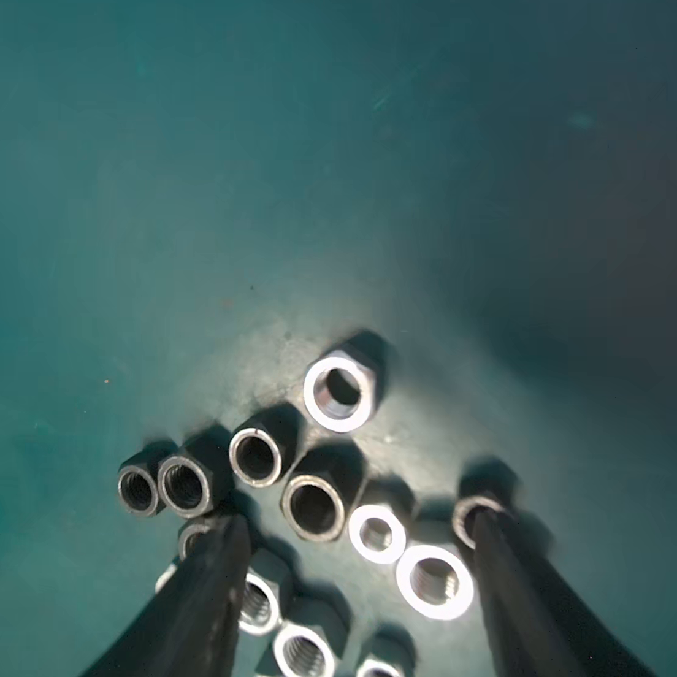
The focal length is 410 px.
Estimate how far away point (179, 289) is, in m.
0.156
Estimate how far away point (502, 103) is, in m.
0.119
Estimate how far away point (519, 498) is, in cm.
13.1
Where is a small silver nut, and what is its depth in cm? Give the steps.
Position in the image: (313, 634)
Endpoints: (278, 633), (341, 655)
Size in the image = √((341 − 278)² + (655 − 633)²) = 67 px
Physical size ≈ 2.4 cm
Distance from the camera = focal length × physical size / size in the image = 410 × 2.4 / 67 = 14.7 cm
